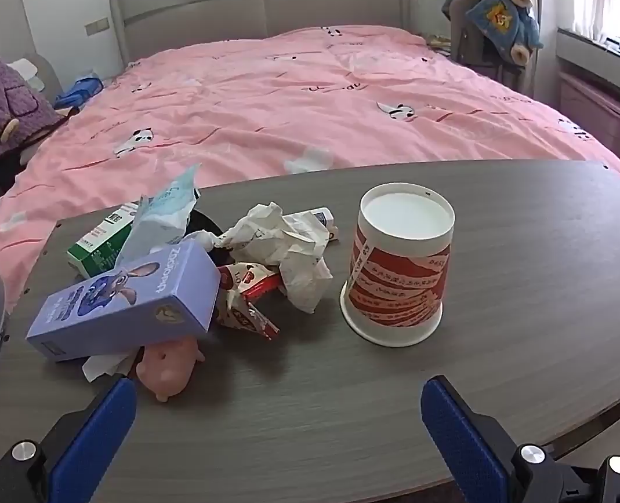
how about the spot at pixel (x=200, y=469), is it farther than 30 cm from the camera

No.

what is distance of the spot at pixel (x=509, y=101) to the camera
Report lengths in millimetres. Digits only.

866

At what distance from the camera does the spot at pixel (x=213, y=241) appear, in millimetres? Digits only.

225

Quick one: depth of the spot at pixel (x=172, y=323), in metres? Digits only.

0.17

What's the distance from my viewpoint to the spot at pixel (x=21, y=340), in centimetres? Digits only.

22

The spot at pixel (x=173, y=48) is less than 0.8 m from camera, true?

No.

